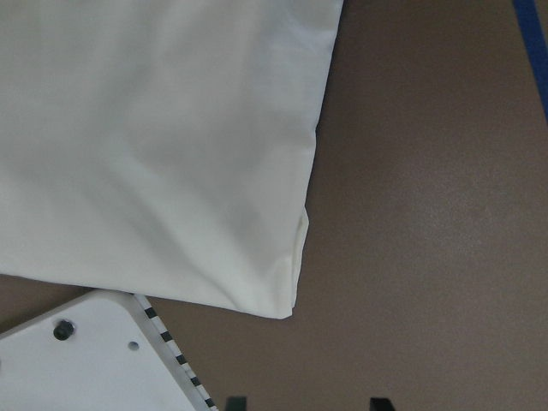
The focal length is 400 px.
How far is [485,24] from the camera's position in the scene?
19.8cm

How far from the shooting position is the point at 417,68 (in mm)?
204

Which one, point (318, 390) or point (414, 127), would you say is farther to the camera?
point (318, 390)

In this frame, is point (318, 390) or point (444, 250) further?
point (318, 390)

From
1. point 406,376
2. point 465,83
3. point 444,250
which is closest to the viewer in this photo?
point 465,83

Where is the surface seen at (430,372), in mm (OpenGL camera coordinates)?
(98, -107, -250)

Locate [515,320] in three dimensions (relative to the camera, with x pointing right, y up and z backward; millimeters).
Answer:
(146, -71, -240)

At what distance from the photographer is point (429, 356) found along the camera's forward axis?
248mm

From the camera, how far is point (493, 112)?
209 millimetres

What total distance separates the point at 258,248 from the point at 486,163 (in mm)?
132

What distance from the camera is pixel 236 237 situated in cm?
20.4

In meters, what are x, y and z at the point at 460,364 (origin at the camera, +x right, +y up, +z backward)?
(0.116, -0.101, -0.249)

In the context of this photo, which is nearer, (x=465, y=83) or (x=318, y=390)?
(x=465, y=83)

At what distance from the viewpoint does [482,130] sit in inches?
8.32

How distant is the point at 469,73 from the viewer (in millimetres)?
204

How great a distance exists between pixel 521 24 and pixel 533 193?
0.294ft

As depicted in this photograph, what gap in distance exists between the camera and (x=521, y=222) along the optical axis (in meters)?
0.224

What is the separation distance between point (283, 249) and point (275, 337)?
0.232 feet

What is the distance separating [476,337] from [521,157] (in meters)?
0.112

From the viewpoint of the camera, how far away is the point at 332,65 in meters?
0.204

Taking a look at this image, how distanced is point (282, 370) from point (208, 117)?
0.164 meters

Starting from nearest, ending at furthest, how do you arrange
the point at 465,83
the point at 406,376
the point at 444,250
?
the point at 465,83 → the point at 444,250 → the point at 406,376

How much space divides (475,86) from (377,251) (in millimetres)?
103
